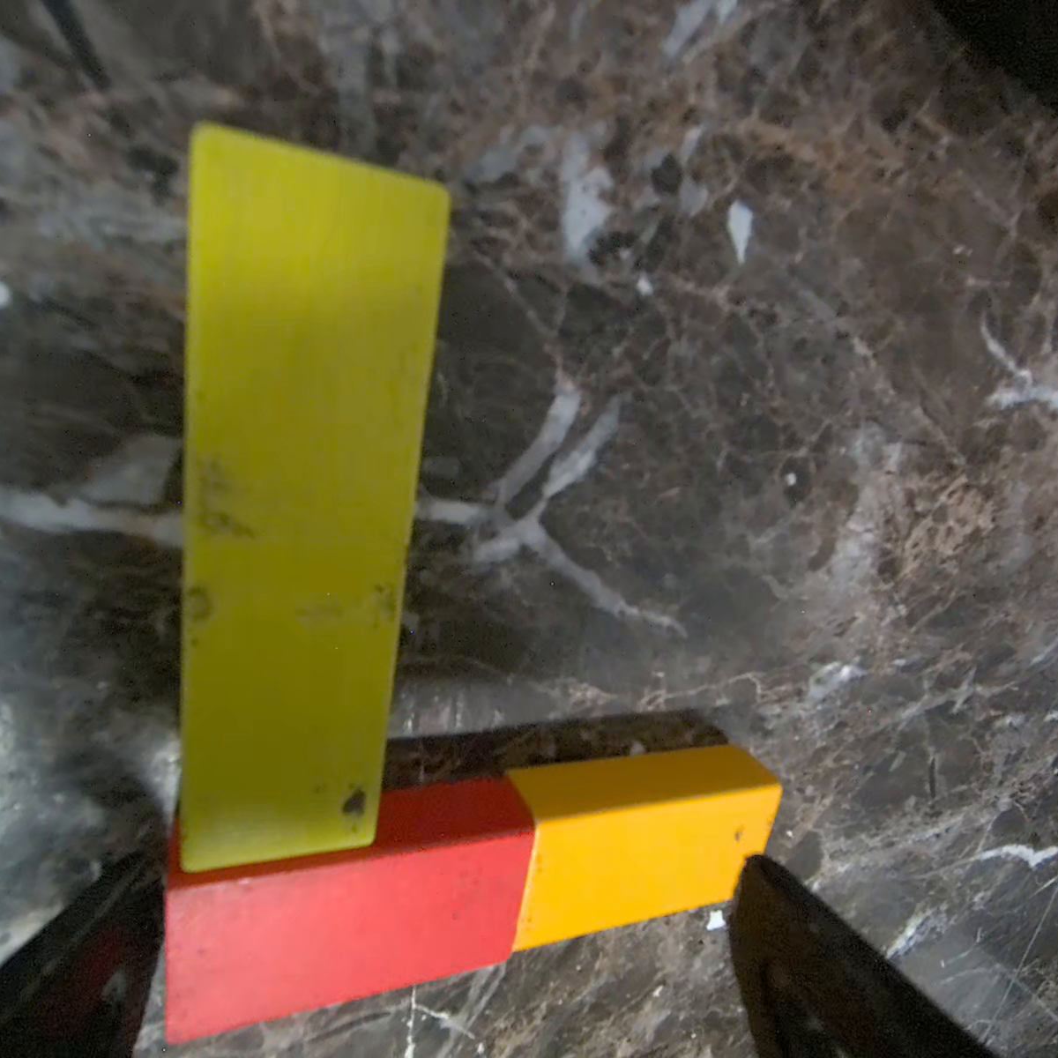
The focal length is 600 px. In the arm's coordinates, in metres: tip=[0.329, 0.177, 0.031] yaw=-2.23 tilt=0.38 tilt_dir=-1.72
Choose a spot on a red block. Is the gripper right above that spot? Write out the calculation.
Red block: at (338, 906)
Going straight down, the gripper lands at: (431, 842)
Offset right in the picture ≈ -0.016 m
Offset up in the picture ≈ -0.007 m
Picture right, in the arm's axes = (cos(yaw), sin(yaw)) = (cos(-2.23), sin(-2.23)) = (-0.612, -0.790)
Picture up, in the arm's axes = (-sin(yaw), cos(yaw)) = (0.790, -0.612)
Move = offset right * picture right + offset up * picture up = -0.016 * (-0.612, -0.790) + (-0.007) * (0.790, -0.612) = (0.004, 0.017) m
Goal = tip + move = (0.329, 0.177) + (0.004, 0.017) = (0.333, 0.194) m
Distance to move = sqrt(0.004^2 + 0.017^2) = 0.017 m
Lined up (within 0.02 m)? 0.017 < 0.02, so yes
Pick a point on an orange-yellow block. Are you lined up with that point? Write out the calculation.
Orange-yellow block: at (640, 844)
Going straight down, the gripper lands at: (431, 842)
Offset right in the picture ≈ 0.044 m
Offset up in the picture ≈ -0.013 m
Picture right, in the arm's axes = (cos(yaw), sin(yaw)) = (cos(-2.23), sin(-2.23)) = (-0.612, -0.790)
Picture up, in the arm's axes = (-sin(yaw), cos(yaw)) = (0.790, -0.612)
Move = offset right * picture right + offset up * picture up = 0.044 * (-0.612, -0.790) + (-0.013) * (0.790, -0.612) = (-0.037, -0.027) m
Goal = tip + move = (0.329, 0.177) + (-0.037, -0.027) = (0.292, 0.150) m
Distance to move = sqrt((-0.037)^2 + (-0.027)^2) = 0.046 m
Lined up (within 0.02 m)? 0.046 >= 0.02, so no
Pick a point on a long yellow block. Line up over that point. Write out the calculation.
Long yellow block: at (301, 475)
Going straight down, the gripper lands at: (431, 842)
Offset right in the picture ≈ -0.019 m
Offset up in the picture ≈ 0.061 m
Picture right, in the arm's axes = (cos(yaw), sin(yaw)) = (cos(-2.23), sin(-2.23)) = (-0.612, -0.790)
Picture up, in the arm's axes = (-sin(yaw), cos(yaw)) = (0.790, -0.612)
Move = offset right * picture right + offset up * picture up = -0.019 * (-0.612, -0.790) + 0.061 * (0.790, -0.612) = (0.060, -0.022) m
Goal = tip + move = (0.329, 0.177) + (0.060, -0.022) = (0.389, 0.155) m
Distance to move = sqrt(0.060^2 + (-0.022)^2) = 0.064 m
Lined up already (within 0.02 m)? 0.064 >= 0.02, so no
